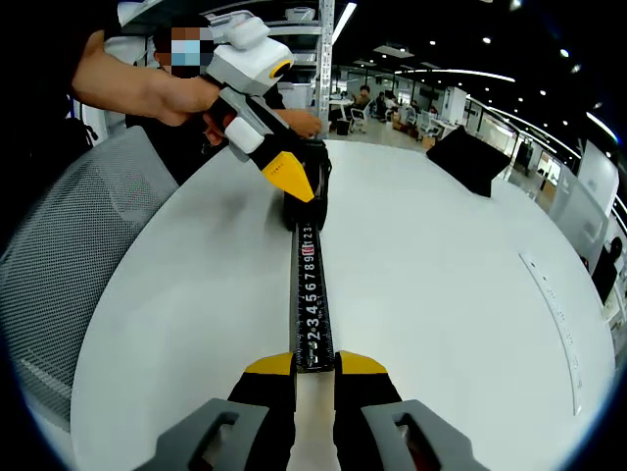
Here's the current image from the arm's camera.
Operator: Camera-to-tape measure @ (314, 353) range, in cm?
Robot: around 11.0 centimetres
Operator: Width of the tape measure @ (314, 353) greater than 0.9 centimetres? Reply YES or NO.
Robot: YES
